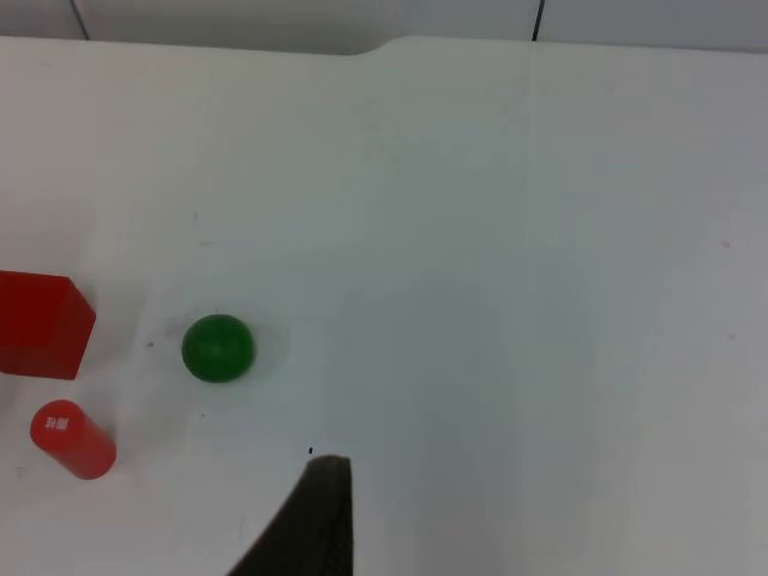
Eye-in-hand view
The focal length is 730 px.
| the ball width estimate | 1.8 inches |
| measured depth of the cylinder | 15.5 inches |
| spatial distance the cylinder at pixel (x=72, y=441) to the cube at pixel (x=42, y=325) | 3.3 inches |
